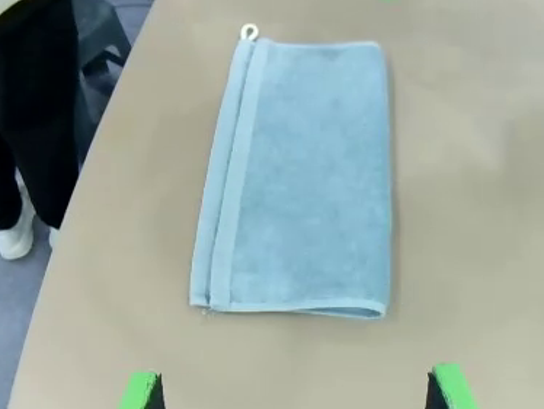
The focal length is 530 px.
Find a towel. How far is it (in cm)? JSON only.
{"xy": [294, 211], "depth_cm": 49.8}
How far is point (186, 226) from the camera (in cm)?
49.4
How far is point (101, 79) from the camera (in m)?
1.497
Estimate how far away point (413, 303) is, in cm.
46.7
